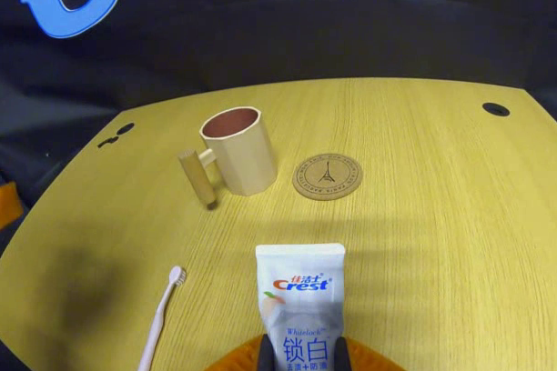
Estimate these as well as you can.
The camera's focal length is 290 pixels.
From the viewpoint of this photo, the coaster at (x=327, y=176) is 390mm away.
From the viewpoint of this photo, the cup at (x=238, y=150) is 334mm away.
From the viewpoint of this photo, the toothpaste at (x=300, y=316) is 132mm away.
